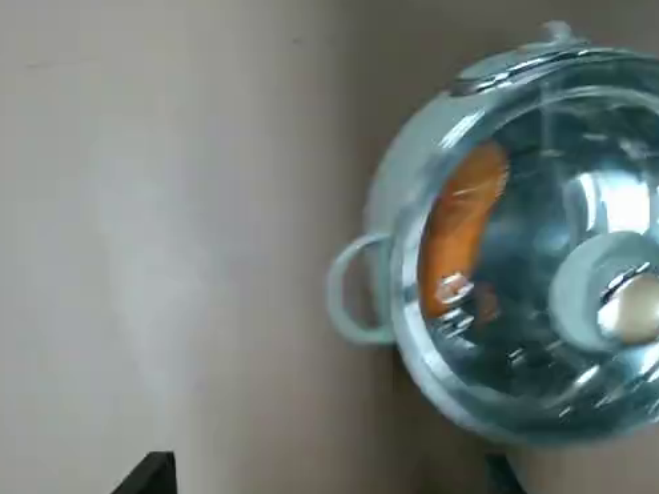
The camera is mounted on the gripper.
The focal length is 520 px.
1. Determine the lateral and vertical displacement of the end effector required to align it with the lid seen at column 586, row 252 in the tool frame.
Shift 12.8 cm right and 5.7 cm up.
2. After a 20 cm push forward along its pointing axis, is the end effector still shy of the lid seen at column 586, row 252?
Nope.
